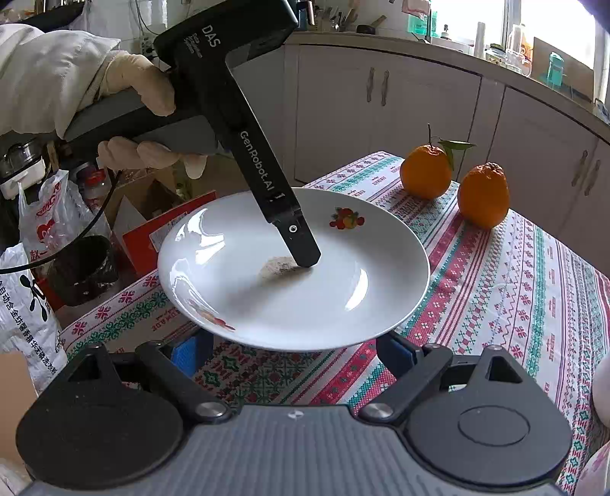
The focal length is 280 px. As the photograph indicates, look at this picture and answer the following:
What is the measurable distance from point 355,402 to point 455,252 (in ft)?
0.740

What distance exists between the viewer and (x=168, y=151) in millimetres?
180

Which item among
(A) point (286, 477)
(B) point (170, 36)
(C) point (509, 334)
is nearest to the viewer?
(A) point (286, 477)

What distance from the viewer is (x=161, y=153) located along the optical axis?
6.98 inches

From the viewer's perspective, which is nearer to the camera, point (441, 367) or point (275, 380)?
point (441, 367)

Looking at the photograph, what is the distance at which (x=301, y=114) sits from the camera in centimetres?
116.6

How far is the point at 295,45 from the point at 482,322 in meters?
1.242

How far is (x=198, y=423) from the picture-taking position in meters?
0.053

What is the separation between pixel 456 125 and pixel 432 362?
102.0 centimetres

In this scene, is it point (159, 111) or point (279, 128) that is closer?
point (159, 111)

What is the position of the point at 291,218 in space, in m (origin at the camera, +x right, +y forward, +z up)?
(-0.003, 0.167, 0.026)

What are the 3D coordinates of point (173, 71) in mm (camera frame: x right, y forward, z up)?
(-83, 147, 130)

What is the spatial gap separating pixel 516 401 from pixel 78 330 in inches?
11.59

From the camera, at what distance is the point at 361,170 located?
17.49 inches

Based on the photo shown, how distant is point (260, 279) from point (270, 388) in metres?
0.078

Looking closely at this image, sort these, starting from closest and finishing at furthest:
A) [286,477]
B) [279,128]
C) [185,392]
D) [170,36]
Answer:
[286,477] < [185,392] < [170,36] < [279,128]

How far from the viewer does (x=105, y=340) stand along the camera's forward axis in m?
0.195

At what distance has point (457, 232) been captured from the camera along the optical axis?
334mm

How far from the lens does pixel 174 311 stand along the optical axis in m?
0.226

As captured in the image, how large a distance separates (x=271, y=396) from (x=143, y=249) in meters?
0.680

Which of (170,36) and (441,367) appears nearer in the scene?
(441,367)

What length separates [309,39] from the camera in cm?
90.3

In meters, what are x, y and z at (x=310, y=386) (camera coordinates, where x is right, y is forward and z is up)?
(0.010, 0.186, -0.087)
